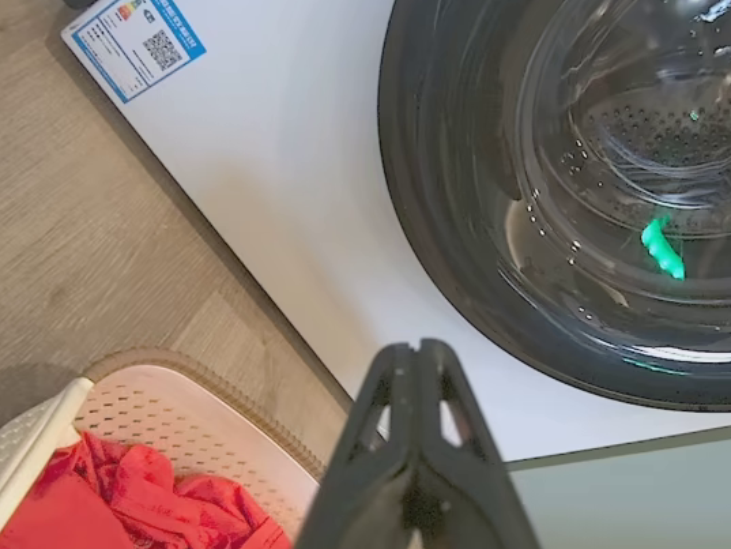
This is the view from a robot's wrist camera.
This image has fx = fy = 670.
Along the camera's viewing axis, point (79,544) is 0.442 m out.
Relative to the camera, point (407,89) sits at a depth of 0.473 m.
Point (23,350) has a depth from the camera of 0.518 m.
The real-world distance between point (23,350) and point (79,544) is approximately 0.155 m.
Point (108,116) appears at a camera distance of 0.641 m.
